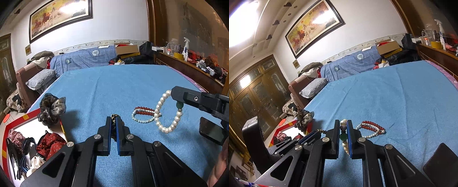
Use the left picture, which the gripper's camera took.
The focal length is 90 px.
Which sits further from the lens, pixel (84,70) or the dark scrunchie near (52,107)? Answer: My answer is pixel (84,70).
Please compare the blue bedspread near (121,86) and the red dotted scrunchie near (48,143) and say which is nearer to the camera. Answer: The red dotted scrunchie is closer.
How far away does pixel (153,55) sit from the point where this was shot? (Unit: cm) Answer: That's 123.6 centimeters.
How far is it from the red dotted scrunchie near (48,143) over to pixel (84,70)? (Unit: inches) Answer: About 21.0 inches apart.
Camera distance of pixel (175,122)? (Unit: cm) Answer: Around 10.6 centimeters.
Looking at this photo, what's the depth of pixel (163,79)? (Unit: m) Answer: I'd estimate 0.408 meters.
